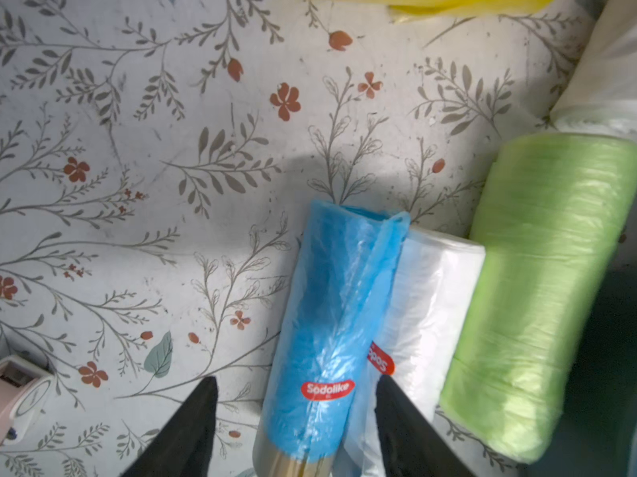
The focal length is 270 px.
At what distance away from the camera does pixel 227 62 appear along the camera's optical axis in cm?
13.8

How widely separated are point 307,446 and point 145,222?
0.474 feet

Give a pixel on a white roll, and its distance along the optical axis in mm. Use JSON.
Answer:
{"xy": [433, 297], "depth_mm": 118}

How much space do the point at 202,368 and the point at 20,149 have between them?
164 mm

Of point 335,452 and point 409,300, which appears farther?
point 335,452

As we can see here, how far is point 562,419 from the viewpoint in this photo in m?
0.14

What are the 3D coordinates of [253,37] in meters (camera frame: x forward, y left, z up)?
(0.137, 0.035, 0.098)

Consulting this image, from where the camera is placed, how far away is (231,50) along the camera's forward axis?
0.450 feet

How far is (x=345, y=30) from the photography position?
0.14 meters

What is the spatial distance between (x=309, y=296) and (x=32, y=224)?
0.17 m

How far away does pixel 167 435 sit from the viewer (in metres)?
0.07

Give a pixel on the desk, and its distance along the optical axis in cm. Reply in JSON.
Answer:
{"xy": [119, 165], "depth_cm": 14.4}

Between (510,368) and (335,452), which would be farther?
(335,452)

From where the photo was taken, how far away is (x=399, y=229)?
118 mm

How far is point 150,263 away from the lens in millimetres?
155

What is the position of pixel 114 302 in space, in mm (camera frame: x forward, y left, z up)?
(159, 130, -38)

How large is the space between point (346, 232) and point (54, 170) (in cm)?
17.2

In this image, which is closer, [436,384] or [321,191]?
[436,384]

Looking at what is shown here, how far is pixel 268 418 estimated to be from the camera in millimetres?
139
